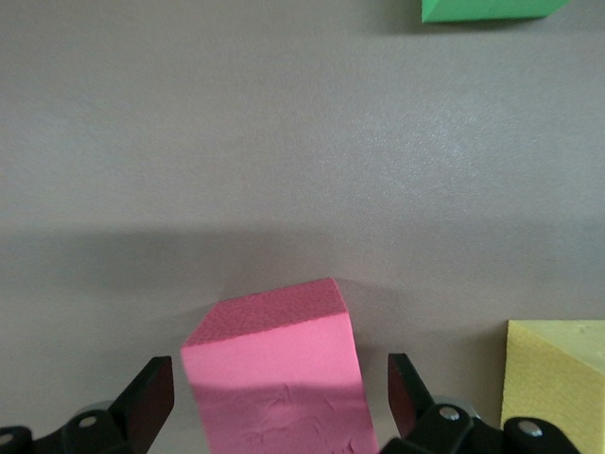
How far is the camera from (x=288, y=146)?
0.176 metres

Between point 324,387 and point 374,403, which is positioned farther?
point 374,403

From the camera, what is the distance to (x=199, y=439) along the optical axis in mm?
189

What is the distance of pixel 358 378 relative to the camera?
0.125m

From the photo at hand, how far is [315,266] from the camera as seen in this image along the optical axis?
181 mm

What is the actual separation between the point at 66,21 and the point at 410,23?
0.531 ft

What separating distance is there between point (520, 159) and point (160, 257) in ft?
0.602

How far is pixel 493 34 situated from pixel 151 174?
0.581 feet

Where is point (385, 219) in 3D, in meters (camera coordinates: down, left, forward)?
(-0.004, -0.039, 0.180)

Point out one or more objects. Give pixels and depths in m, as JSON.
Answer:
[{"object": "deep pink block", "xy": [275, 379], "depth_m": 0.125}, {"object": "yellow block", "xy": [553, 379], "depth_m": 0.155}]

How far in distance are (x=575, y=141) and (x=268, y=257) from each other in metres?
0.161

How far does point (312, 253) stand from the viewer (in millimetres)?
181

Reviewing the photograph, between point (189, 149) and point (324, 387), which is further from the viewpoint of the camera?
point (189, 149)

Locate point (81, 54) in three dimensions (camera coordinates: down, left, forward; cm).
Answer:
(-8.2, 10.6, 17.2)

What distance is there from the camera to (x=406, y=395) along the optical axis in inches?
4.76

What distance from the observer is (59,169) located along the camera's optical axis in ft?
0.577

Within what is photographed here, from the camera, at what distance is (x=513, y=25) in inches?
6.78
